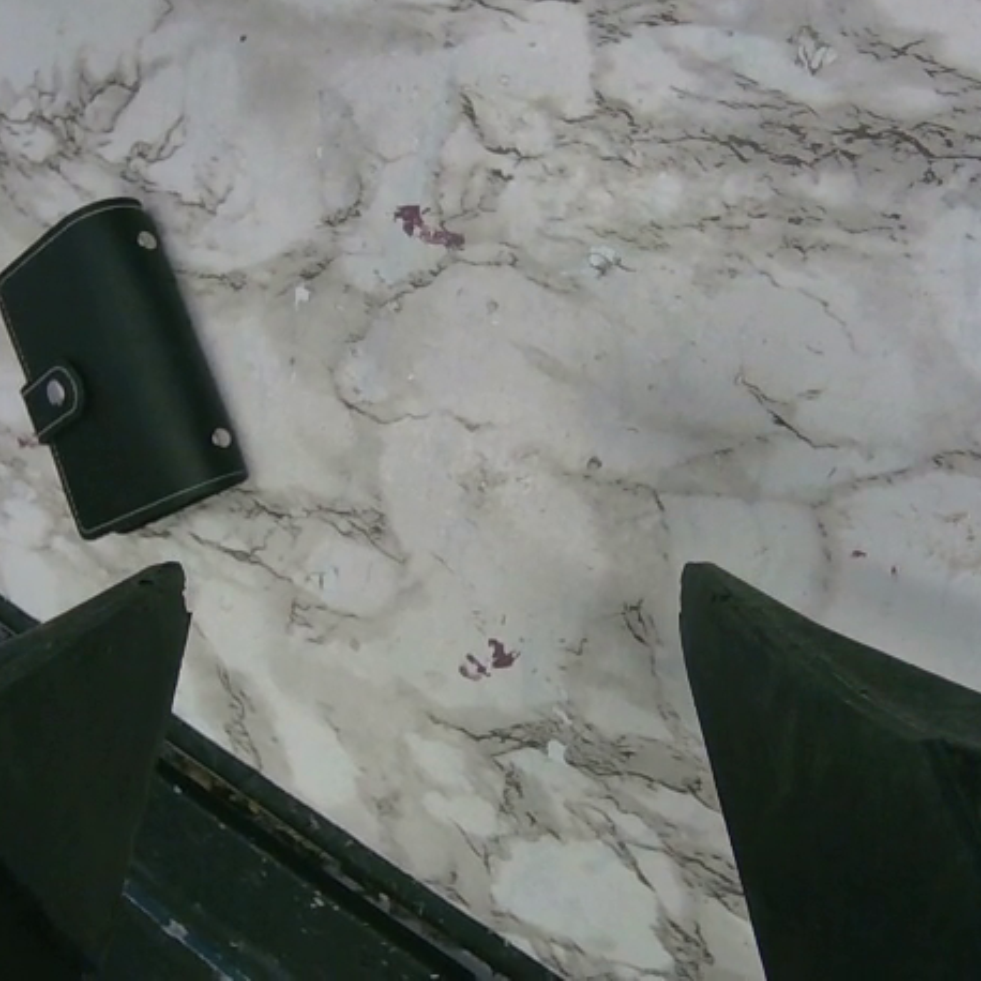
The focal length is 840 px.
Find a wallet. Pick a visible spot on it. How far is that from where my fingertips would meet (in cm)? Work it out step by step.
Where the fingertips would meet: at (430, 583), depth ≈ 14.9 cm
Wallet: at (121, 390), depth ≈ 28.8 cm
Ahead = object depth − fingertip depth = 28.8 − 14.9 = 13.9 cm
Right of the fingertips ≈ -11.2 cm
Down from the fingertips ≈ -4.8 cm
Total distance = √(ahead² + right² + down²) = √(13.9² + (-11.2)² + (-4.8)²) = 18.5 cm
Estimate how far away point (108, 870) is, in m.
0.12
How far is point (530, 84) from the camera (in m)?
0.23
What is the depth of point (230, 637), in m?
0.31
